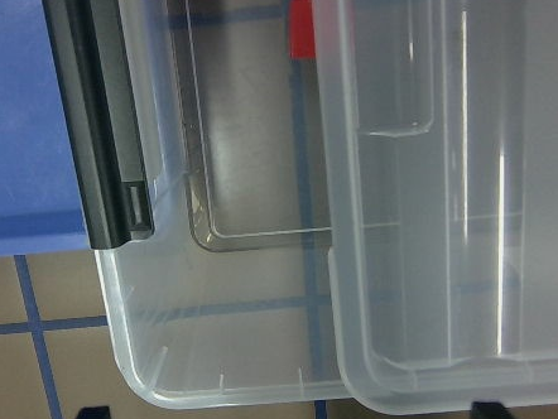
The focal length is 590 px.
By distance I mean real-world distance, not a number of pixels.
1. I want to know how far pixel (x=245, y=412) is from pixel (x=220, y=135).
24.8 cm
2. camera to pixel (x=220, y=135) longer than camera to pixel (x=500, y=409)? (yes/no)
Yes
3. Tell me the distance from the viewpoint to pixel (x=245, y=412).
51.7 cm
